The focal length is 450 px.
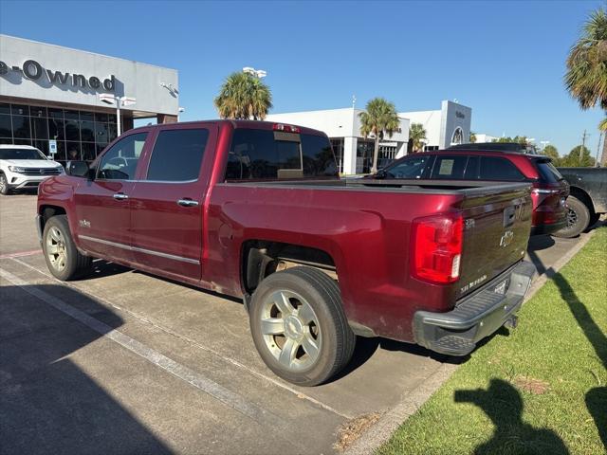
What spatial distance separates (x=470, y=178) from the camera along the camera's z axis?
25.2 feet

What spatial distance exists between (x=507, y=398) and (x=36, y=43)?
2769 cm

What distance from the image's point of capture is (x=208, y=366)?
3678 millimetres

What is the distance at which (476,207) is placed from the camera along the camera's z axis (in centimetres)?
281

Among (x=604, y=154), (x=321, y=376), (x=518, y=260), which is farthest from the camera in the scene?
(x=604, y=154)

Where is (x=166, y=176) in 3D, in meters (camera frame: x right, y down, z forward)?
(-1.33, -0.49, 4.38)

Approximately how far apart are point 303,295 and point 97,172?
3.38 meters

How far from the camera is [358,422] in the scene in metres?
2.94

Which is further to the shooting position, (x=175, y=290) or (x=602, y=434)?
(x=175, y=290)

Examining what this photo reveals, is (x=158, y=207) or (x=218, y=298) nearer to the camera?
(x=158, y=207)

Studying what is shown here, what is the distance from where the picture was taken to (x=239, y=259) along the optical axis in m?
3.71

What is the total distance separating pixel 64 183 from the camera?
5.81m

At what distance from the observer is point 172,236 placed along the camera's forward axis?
13.9 feet

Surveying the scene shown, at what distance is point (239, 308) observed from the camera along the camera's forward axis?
512cm

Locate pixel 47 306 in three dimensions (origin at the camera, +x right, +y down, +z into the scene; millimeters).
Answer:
(-2824, 875, 4996)

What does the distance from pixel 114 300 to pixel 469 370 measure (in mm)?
3872

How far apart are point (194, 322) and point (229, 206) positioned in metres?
1.57

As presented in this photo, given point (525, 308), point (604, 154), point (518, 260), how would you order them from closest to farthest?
point (518, 260) → point (525, 308) → point (604, 154)

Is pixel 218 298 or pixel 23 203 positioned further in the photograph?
pixel 23 203

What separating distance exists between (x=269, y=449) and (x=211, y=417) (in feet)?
1.70

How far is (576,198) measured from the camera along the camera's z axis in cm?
968

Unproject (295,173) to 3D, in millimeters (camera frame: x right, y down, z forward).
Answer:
(-84, -562, 4738)

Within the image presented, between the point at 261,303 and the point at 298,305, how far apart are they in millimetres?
310
